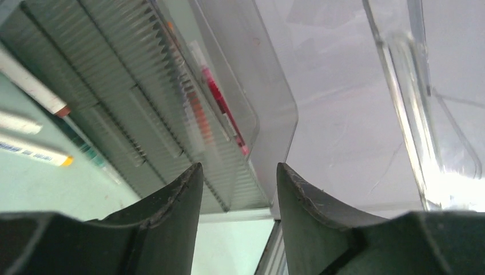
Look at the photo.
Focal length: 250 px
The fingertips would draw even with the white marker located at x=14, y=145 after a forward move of 3.8 centimeters.
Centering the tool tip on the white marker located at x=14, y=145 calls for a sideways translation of 18.0 centimeters to the left.
